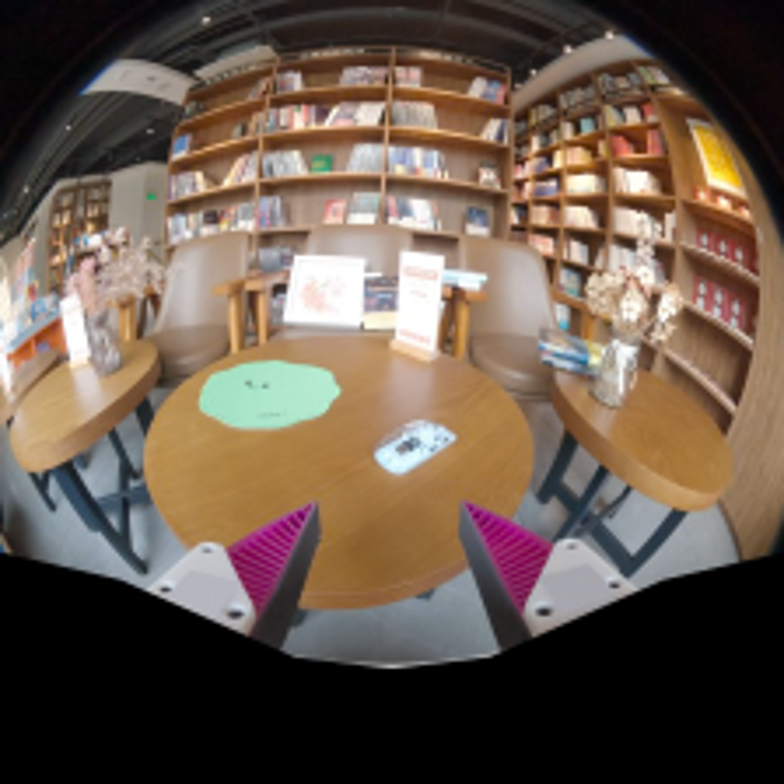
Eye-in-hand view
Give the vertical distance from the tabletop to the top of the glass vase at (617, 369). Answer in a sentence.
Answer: Its top is 143 mm up.
